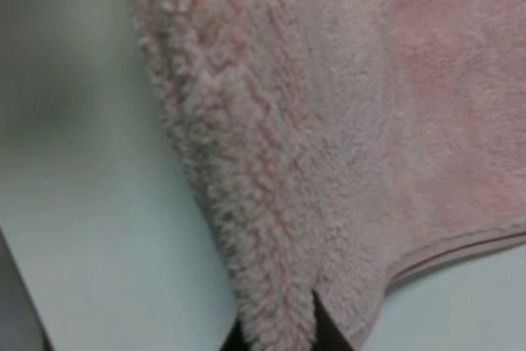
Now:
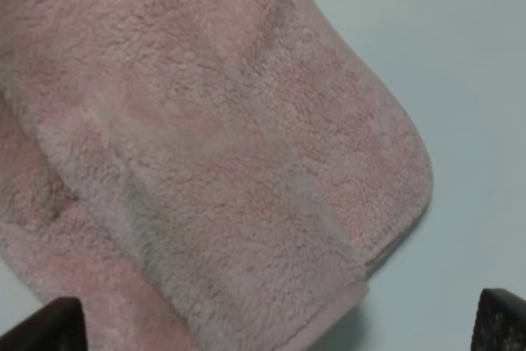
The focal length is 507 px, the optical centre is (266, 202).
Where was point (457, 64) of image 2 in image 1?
out of view
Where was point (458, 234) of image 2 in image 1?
out of view
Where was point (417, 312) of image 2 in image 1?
out of view
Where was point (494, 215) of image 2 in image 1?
out of view
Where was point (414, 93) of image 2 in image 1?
out of view
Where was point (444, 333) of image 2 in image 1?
out of view
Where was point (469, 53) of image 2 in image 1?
out of view
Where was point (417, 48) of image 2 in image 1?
out of view
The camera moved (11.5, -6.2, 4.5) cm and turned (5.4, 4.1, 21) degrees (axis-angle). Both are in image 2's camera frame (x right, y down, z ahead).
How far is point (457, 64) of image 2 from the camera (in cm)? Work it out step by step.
Match in image 1: out of view, so can't triangulate
Estimated depth ~ 23.6 cm
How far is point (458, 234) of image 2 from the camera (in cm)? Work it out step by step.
Match in image 1: out of view, so can't triangulate
Estimated depth ~ 23.7 cm
